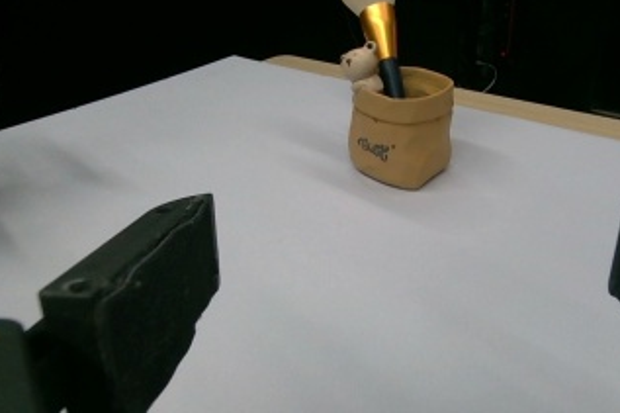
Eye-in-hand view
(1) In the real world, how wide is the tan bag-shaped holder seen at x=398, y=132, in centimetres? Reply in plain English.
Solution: For the tan bag-shaped holder seen at x=398, y=132, the width is 7.6 centimetres.
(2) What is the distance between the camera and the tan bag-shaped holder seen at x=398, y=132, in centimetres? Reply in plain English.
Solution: The z-distance from the camera to the tan bag-shaped holder seen at x=398, y=132 is 31.0 centimetres.
